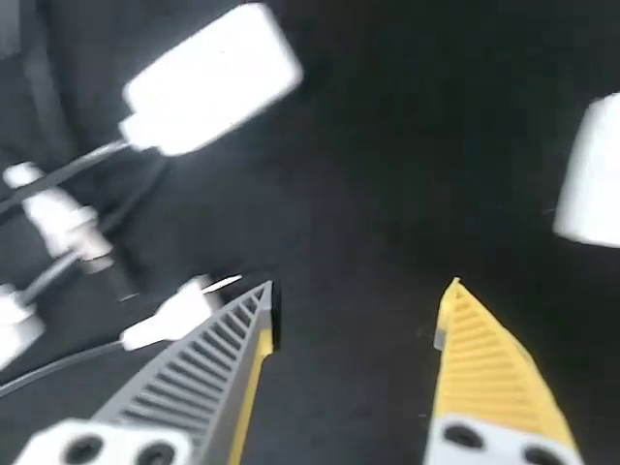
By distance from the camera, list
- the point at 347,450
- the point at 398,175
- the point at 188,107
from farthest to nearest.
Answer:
the point at 347,450 > the point at 398,175 > the point at 188,107

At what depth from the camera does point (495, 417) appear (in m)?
0.08

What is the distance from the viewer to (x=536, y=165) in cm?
16.3

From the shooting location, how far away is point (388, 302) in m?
0.18

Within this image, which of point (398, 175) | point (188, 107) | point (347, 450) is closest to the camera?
point (188, 107)

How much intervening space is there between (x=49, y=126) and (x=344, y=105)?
4.66 inches

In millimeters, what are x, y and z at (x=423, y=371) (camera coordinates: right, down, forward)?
(51, 59, 181)

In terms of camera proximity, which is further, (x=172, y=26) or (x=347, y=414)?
(x=347, y=414)

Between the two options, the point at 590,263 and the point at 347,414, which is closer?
the point at 590,263

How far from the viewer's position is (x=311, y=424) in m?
0.19

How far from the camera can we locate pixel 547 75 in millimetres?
157

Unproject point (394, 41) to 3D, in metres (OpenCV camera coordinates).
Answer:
(0.034, -0.067, 0.160)

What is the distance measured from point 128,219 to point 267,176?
0.201 ft

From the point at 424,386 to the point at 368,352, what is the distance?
27 millimetres

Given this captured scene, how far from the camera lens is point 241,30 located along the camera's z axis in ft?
0.48

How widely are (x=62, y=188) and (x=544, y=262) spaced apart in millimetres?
194

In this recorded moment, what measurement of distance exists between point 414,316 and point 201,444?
4.73 inches

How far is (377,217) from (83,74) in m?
0.13

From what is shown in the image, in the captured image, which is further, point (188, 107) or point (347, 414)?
point (347, 414)

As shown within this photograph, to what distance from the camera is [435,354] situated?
179mm

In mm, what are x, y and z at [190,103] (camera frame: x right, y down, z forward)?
(-37, -42, 148)

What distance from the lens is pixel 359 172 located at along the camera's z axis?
0.17 m

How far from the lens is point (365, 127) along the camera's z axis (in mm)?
167
